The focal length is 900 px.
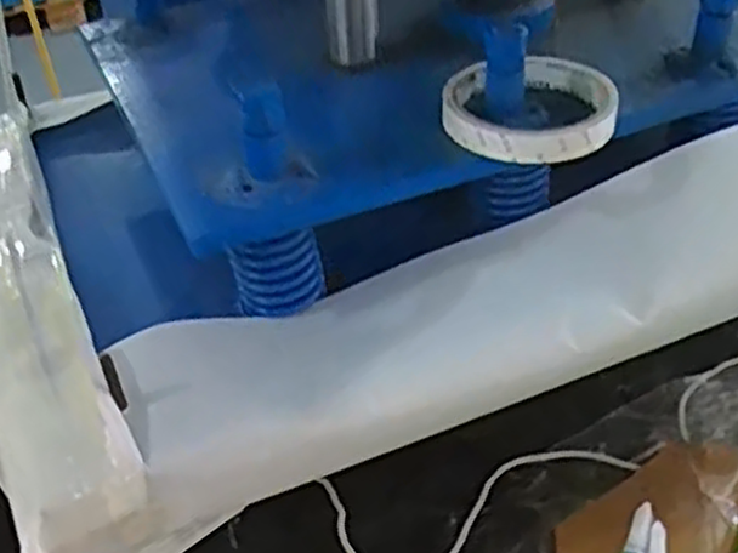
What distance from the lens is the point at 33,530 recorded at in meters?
0.386

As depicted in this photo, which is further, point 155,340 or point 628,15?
point 628,15

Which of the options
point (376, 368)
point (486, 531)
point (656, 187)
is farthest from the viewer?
point (486, 531)

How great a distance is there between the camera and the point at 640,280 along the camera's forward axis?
0.474m

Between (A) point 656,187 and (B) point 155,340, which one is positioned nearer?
(B) point 155,340

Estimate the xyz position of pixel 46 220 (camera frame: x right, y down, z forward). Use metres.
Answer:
(-0.193, -0.034, 0.534)

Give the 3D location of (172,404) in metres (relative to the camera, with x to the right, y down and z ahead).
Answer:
(-0.093, 0.061, 0.423)

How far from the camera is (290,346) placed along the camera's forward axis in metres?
0.447

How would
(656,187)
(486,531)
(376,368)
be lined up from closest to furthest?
(376,368), (656,187), (486,531)

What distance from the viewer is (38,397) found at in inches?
17.26

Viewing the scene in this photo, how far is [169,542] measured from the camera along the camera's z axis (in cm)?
54.5

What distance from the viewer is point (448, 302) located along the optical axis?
46.6 centimetres

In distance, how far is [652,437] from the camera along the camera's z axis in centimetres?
59.8

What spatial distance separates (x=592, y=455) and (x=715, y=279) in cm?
15.9

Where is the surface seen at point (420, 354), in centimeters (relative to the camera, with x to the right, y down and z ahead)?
(2.6, 3.9, 44.7)

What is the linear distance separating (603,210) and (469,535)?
214mm

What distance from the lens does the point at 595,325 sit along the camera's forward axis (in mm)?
465

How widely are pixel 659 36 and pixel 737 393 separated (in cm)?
24.9

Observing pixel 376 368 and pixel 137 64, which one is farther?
pixel 137 64

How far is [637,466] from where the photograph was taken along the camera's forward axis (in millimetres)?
588

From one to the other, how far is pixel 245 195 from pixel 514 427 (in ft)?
0.883

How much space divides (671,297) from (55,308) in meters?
0.324

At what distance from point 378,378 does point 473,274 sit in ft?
0.264
